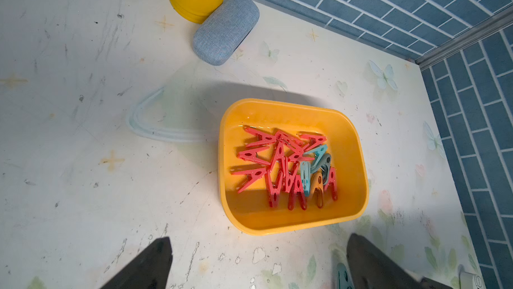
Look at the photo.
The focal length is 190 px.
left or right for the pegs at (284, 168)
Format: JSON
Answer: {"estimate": "right"}
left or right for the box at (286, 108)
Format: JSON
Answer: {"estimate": "right"}
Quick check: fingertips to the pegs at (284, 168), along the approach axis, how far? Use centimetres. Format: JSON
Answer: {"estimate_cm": 19.5}
